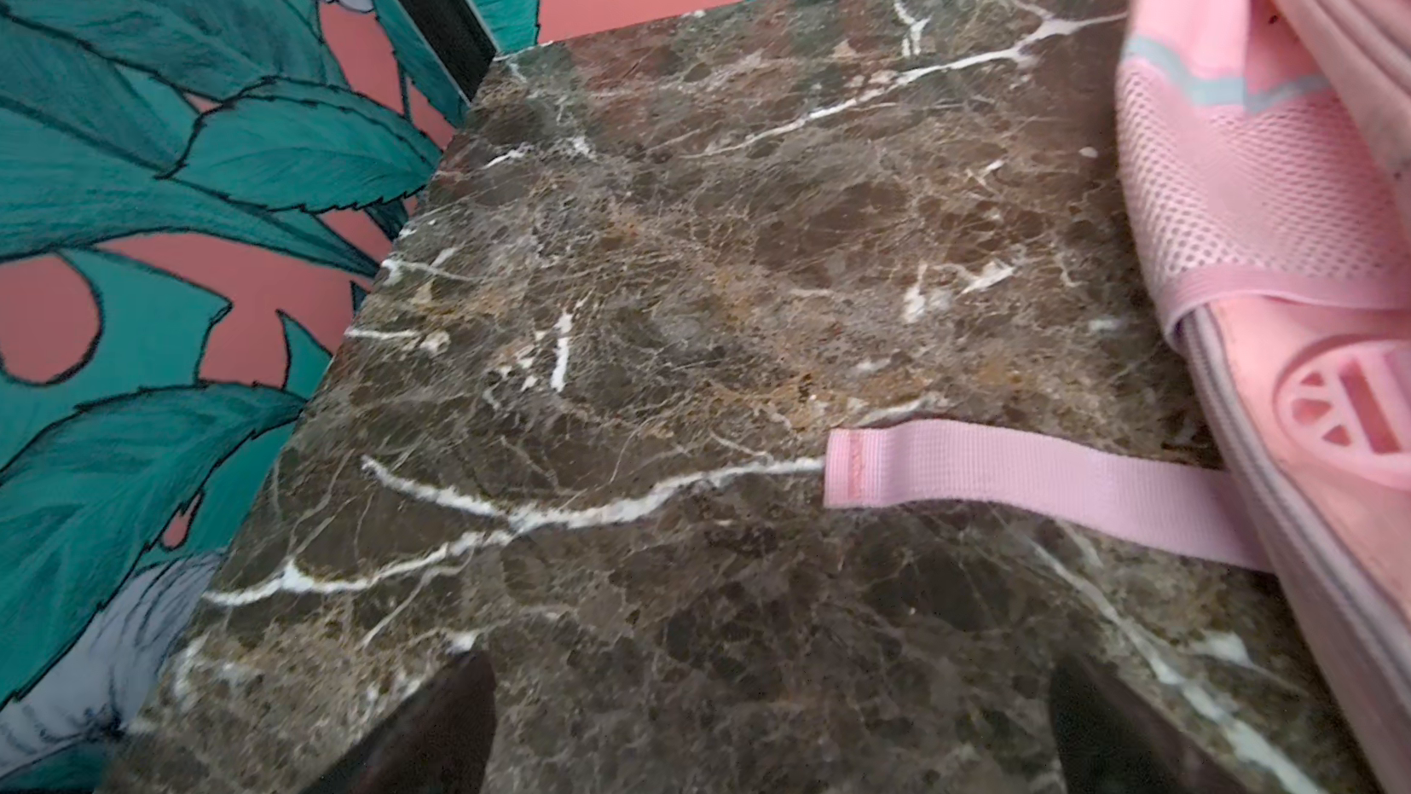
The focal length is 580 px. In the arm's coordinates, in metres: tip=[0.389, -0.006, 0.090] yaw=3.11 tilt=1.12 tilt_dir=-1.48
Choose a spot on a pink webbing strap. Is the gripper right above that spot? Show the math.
Pink webbing strap: pixel (1166, 507)
Spot straight below the gripper: (830, 733)
Gap right in the image ≈ 0.099 m
Gap up in the image ≈ 0.048 m
Image right, in the arm's axes = (cos(yaw), sin(yaw)) = (cos(3.11), sin(3.11)) = (-1.000, 0.032)
Image up, in the arm's axes = (-sin(yaw), cos(yaw)) = (-0.032, -1.000)
Move = gap right * image right + gap up * image up = 0.099 * (-1.000, 0.032) + 0.048 * (-0.032, -1.000) = (-0.101, -0.045) m
Goal = tip + move = (0.389, -0.006) + (-0.101, -0.045) = (0.288, -0.051) m
Length of the move = sqrt((-0.101)^2 + (-0.045)^2) = 0.111 m
Lined up (within 0.02 m)? 0.111 >= 0.02, so no
